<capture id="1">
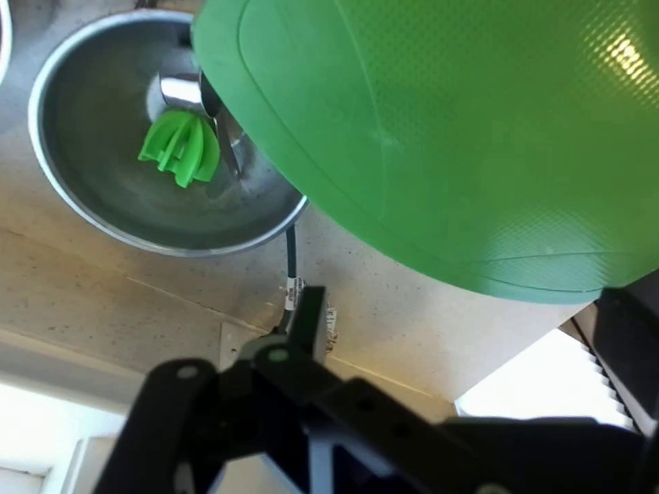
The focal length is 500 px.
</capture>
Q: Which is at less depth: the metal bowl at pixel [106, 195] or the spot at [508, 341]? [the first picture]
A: metal bowl at pixel [106, 195]
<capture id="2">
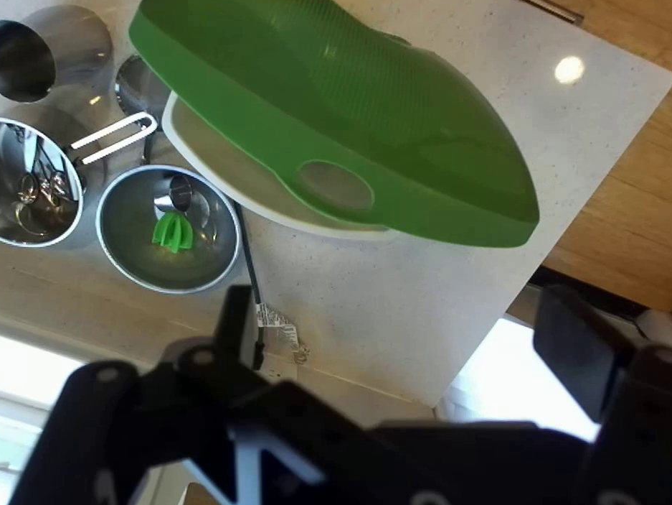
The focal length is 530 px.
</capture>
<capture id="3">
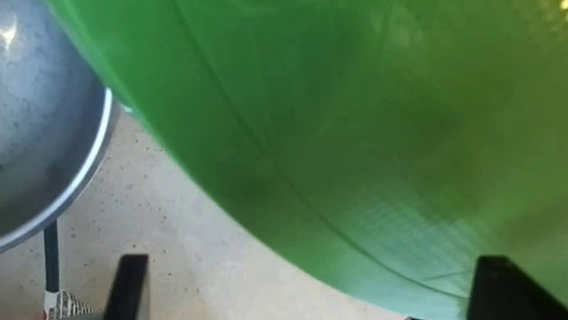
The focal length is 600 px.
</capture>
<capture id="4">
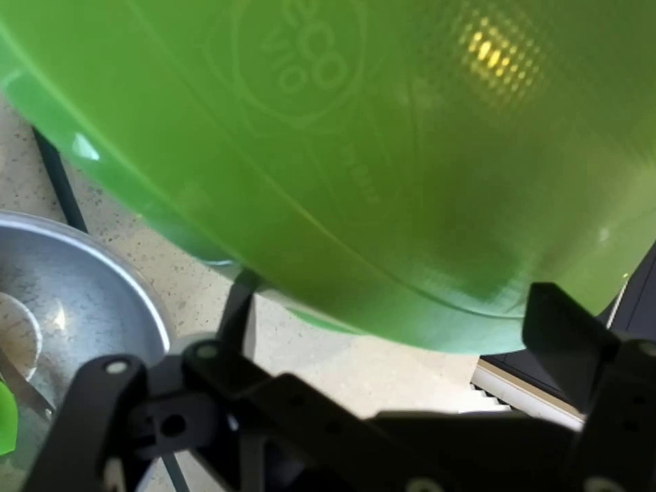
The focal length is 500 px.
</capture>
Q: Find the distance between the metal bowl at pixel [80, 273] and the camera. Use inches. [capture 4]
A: 10.4
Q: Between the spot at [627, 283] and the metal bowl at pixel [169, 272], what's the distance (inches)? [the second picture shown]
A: 69.2
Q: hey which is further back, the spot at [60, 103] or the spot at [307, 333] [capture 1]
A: spot at [60, 103]
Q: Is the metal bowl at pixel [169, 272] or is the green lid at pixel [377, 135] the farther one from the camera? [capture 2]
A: metal bowl
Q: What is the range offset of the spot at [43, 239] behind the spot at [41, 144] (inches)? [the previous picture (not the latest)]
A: 3.0
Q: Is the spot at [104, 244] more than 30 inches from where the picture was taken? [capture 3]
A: nope
